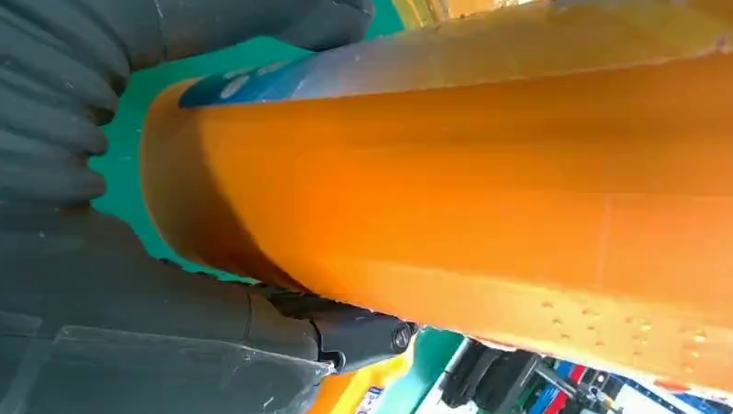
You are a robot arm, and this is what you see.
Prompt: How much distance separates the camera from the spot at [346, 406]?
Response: Somewhere near 42.1 cm.

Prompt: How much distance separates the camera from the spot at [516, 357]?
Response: Somewhere near 89.6 cm.

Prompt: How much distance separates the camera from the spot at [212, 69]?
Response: Somewhere near 24.0 cm.

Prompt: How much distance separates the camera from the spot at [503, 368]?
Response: Somewhere near 89.7 cm.

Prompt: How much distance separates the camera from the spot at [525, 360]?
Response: Somewhere near 89.5 cm.

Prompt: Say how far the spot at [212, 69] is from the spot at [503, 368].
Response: 89.8 cm or so.

